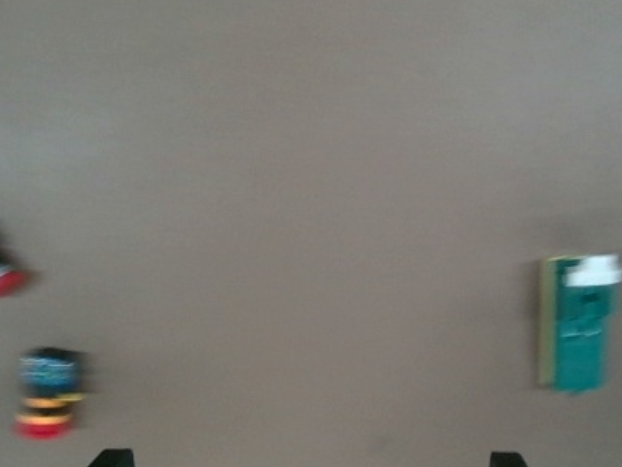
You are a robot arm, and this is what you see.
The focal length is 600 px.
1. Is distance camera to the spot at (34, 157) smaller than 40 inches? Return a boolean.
true
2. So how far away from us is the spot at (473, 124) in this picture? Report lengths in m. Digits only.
0.528
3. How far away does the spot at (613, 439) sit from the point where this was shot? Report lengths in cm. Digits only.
55.9
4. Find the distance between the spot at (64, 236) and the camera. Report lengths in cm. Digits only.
54.3
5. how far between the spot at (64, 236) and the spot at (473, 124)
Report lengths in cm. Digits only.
37.5
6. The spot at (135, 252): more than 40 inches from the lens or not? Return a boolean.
false
